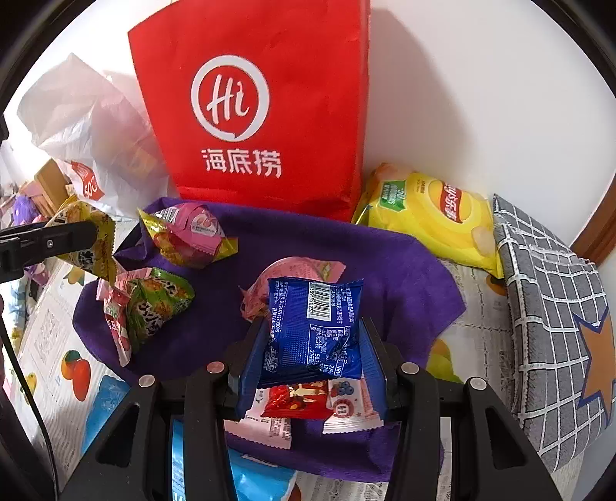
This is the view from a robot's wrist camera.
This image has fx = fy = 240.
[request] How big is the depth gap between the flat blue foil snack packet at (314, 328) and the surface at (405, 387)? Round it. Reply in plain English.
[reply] From the camera, the flat blue foil snack packet at (314, 328) is more distant than the surface at (405, 387) by 4 cm.
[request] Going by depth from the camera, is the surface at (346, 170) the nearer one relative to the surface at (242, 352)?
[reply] No.
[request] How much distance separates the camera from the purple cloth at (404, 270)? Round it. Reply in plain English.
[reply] The purple cloth at (404, 270) is at a depth of 20 cm.
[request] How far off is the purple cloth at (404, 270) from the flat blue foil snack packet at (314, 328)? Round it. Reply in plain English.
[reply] The purple cloth at (404, 270) lies at a distance from the flat blue foil snack packet at (314, 328) of about 13 cm.
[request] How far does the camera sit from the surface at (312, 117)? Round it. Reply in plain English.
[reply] Seen from the camera, the surface at (312, 117) lies at a depth of 16 cm.
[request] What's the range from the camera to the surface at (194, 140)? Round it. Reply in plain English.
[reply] From the lens, the surface at (194, 140) is about 20 cm away.
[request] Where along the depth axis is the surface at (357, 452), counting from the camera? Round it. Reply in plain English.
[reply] The surface at (357, 452) is at a depth of 12 cm.
